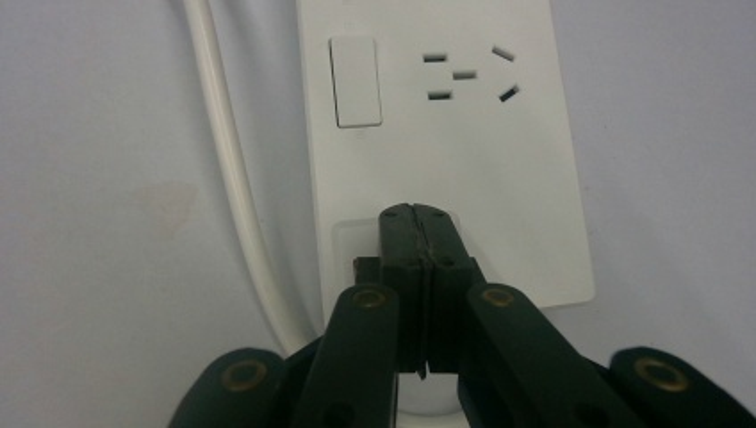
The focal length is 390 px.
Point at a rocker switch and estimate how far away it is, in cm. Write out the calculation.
Pixel: (355, 81)
Edges: (351, 36), (359, 125)
Size in pixels = √((359 − 351)² + (125 − 36)²) = 89 px
Physical size ≈ 2.9 cm
Depth = focal length × physical size ÷ size in pixels = 390 × 2.9 ÷ 89 = 12.7 cm
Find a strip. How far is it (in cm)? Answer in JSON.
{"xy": [444, 143], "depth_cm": 12.0}
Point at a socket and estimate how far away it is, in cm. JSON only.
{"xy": [468, 75], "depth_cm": 12.3}
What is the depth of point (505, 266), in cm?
11.8
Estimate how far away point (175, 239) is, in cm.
13.4
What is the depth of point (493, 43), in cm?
12.6
